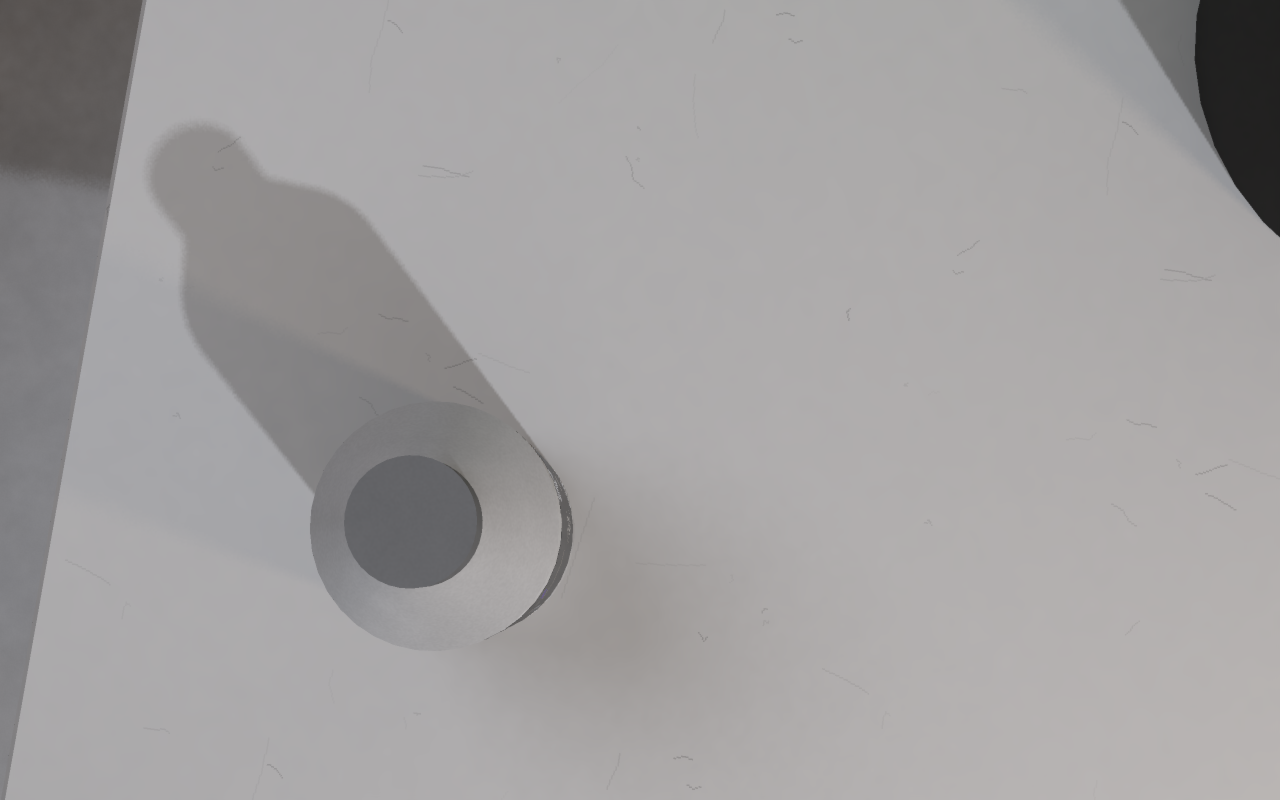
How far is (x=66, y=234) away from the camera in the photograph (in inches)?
46.03

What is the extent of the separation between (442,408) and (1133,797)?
0.817 feet

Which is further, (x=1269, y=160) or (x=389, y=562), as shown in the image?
(x=1269, y=160)

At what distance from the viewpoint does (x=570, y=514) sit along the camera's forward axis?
47.8 centimetres

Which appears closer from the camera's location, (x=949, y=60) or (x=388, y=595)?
(x=388, y=595)

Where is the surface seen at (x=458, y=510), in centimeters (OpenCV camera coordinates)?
(-4.1, 2.5, 36.4)

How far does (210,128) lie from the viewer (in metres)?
0.514

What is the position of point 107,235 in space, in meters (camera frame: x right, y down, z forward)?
(-0.168, -0.052, 0.510)

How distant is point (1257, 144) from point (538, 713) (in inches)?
10.90

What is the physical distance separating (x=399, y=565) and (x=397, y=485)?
1.8cm

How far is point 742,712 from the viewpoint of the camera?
496mm

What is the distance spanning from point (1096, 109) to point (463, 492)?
0.264 meters

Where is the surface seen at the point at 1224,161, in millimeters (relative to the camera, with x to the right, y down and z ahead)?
(185, -75, 511)

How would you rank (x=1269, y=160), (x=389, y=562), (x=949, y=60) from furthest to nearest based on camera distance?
1. (x=949, y=60)
2. (x=1269, y=160)
3. (x=389, y=562)

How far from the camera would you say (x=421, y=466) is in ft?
1.196

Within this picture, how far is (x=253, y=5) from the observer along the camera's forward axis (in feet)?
1.698

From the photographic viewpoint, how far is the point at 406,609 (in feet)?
1.273

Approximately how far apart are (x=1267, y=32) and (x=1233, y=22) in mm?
26

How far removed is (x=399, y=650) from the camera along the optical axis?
49.8 cm

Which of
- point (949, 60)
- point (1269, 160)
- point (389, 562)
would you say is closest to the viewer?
point (389, 562)

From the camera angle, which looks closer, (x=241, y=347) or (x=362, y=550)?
(x=362, y=550)

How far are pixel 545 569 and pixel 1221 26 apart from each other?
0.268 m

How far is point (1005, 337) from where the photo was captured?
507mm
